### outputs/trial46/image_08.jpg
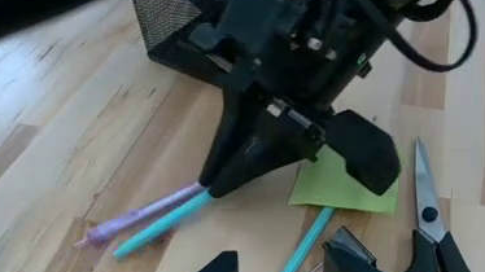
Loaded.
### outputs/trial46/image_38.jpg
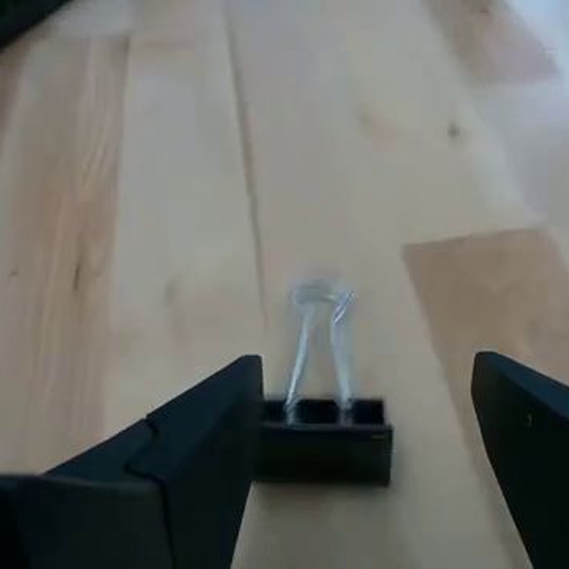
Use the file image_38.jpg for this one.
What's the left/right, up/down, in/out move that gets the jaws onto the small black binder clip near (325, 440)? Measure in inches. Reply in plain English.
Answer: The arm brings its fingertips to the small black binder clip near (325, 440) by translating the gripper 0.4 inches to the left, 0.6 inches down and 0.0 inches back.
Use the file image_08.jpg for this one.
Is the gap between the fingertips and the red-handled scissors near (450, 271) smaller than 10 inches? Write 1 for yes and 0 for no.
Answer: 1
